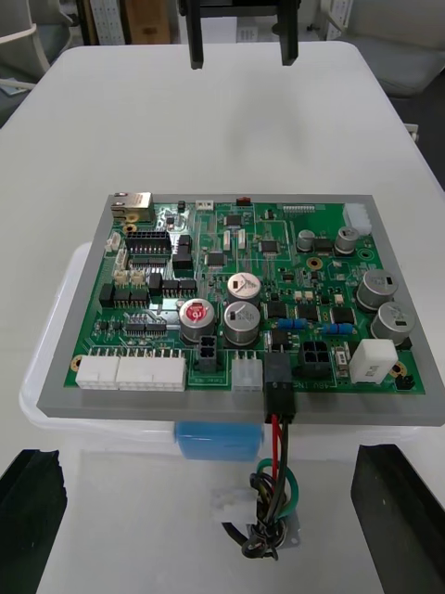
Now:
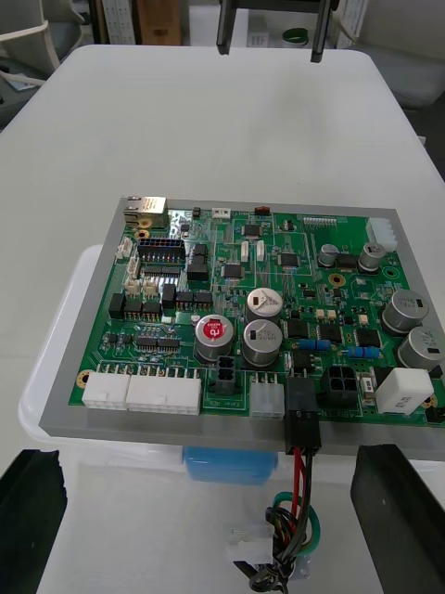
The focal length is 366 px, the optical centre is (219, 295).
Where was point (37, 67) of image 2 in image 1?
[27, 70]
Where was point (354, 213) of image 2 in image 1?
[332, 200]
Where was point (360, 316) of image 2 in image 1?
[336, 296]
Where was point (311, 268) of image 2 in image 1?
[290, 254]
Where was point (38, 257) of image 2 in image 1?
[34, 257]
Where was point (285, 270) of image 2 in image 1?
[265, 256]
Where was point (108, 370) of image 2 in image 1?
[98, 354]
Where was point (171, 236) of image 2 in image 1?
[157, 228]
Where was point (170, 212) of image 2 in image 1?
[156, 206]
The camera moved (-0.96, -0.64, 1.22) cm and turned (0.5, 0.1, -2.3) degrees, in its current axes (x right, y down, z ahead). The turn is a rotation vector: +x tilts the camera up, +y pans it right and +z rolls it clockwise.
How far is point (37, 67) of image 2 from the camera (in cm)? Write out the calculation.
In image 1: (27, 70)
Lens distortion: small
Corrected for the turn = (27, 70) rotated by (-0.5, -0.1, 2.3) degrees = (36, 67)
Parallax in x = 36 - 37 = -1 px, too small to triangulate
Depth by eye ~ 138.1 cm
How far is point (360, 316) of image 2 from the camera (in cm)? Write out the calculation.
In image 1: (336, 296)
Lens distortion: small
Corrected for the turn = (336, 296) rotated by (-0.5, -0.1, 2.3) degrees = (335, 304)
Parallax in x = 335 - 360 = -25 px
Pixels from centre = 335 - 219 = 116 px
Depth = (focal length * move right - pixels from centre * move ahead) / parallax = (366 * (-0.96) - 116 * 1.22) / (-25) = (-351.36 - 141.52) / (-25) = -492.88 / (-25) = 19.7 cm
